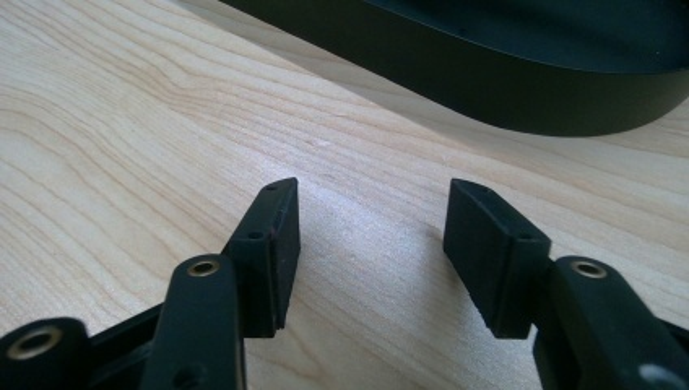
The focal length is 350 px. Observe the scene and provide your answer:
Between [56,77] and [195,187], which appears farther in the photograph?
[56,77]

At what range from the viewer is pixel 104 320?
98 millimetres

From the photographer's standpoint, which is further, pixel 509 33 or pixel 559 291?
pixel 509 33

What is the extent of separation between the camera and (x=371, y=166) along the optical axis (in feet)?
0.406

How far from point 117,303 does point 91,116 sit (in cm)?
7.8

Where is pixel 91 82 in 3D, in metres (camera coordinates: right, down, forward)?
(-0.105, -0.047, 0.145)

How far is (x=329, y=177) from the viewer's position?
12.1 cm

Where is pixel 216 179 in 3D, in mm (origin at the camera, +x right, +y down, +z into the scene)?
(-44, -5, 121)

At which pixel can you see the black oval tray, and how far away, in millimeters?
(522, 90), 115 millimeters

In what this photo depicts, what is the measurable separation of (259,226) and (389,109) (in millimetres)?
84

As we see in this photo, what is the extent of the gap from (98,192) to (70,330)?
80mm

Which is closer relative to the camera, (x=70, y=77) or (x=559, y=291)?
(x=559, y=291)

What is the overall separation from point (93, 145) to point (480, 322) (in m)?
0.144

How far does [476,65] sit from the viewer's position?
116 mm

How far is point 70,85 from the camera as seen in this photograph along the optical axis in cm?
14.4

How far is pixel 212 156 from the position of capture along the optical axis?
126 mm

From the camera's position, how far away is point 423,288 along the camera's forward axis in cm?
10.3

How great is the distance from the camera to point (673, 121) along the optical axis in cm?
13.5
